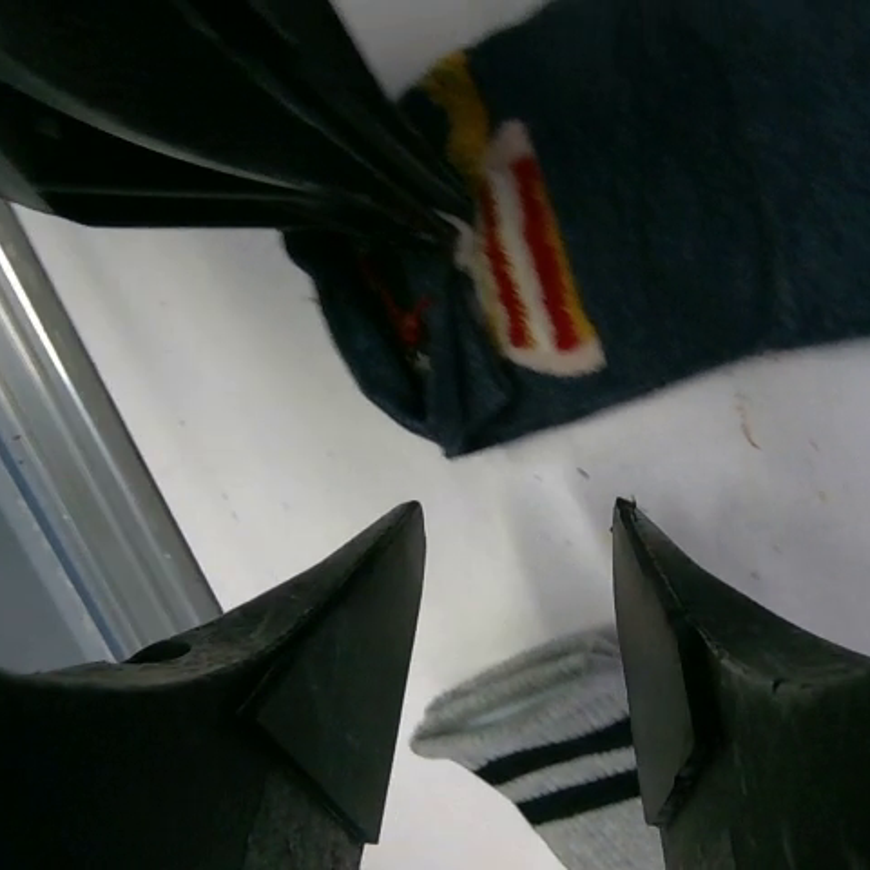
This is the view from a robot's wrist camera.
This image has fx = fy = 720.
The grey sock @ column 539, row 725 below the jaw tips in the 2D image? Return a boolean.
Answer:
true
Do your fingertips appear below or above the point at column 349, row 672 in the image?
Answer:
above
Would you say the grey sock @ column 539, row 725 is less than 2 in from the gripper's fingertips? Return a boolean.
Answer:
false
